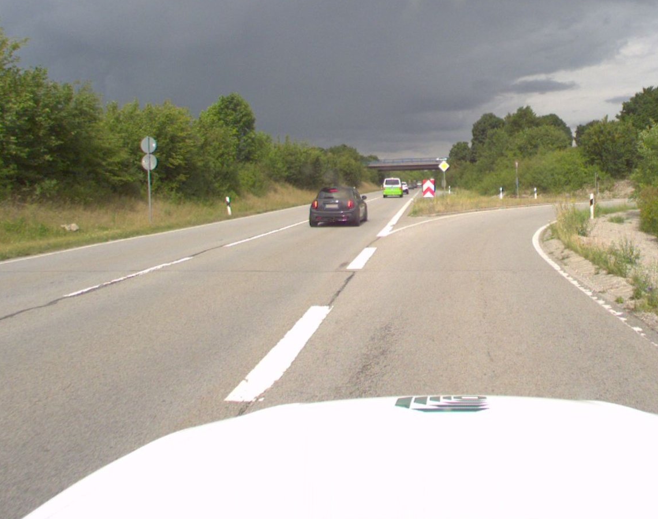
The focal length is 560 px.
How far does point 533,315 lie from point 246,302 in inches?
142

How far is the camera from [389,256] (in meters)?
11.4

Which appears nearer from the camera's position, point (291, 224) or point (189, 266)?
point (189, 266)

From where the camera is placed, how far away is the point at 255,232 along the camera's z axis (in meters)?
18.7

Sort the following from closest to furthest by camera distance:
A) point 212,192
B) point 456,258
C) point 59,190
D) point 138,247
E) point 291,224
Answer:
point 456,258
point 138,247
point 291,224
point 59,190
point 212,192

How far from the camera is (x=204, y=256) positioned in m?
12.5

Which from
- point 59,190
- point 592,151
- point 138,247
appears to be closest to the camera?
point 138,247

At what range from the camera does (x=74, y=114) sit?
23190 millimetres

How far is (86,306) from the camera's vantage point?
7.90m

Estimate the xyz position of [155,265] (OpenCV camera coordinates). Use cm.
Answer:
(-308, 5, 1132)

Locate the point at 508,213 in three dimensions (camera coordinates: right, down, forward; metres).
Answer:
(8.12, -1.98, 24.12)

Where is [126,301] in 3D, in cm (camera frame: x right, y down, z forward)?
(-256, 49, 818)

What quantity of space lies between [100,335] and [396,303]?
316 centimetres

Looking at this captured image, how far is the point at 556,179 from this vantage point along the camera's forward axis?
4501cm

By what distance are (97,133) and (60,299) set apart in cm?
1955

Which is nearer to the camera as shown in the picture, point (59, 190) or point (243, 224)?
point (243, 224)

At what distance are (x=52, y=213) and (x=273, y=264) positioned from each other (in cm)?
1446

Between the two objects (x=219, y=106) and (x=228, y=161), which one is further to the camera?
(x=219, y=106)

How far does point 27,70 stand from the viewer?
2294 cm

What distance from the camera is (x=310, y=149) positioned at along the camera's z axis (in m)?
66.7

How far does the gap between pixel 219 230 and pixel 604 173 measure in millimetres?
36388

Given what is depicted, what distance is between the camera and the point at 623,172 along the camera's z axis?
43.5 m

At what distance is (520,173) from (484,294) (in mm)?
44701
